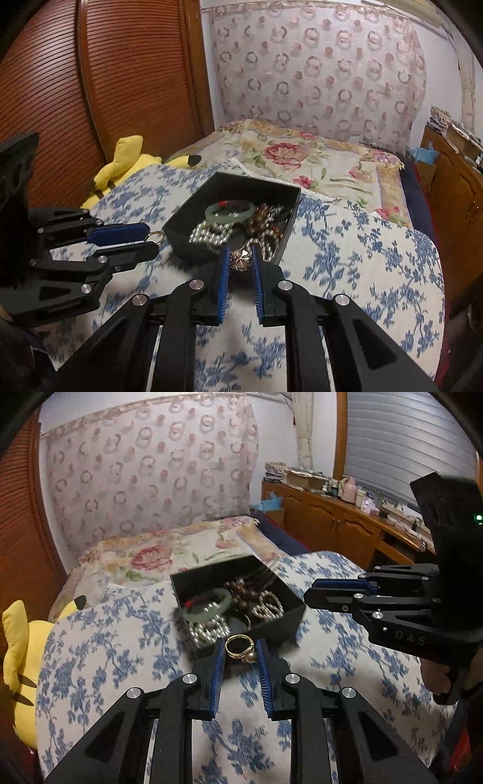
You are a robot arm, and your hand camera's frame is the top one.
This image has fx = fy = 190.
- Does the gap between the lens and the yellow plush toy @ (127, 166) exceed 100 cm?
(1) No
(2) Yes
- (1) No
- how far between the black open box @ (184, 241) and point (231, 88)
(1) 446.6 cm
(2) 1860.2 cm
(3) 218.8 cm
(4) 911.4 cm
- (3) 218.8 cm
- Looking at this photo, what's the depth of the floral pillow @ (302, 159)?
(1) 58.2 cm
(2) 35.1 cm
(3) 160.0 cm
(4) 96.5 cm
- (4) 96.5 cm
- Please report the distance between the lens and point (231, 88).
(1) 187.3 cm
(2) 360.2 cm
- (1) 187.3 cm
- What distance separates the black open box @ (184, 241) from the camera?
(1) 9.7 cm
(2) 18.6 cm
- (2) 18.6 cm
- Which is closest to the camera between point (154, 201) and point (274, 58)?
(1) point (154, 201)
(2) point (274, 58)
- (1) point (154, 201)
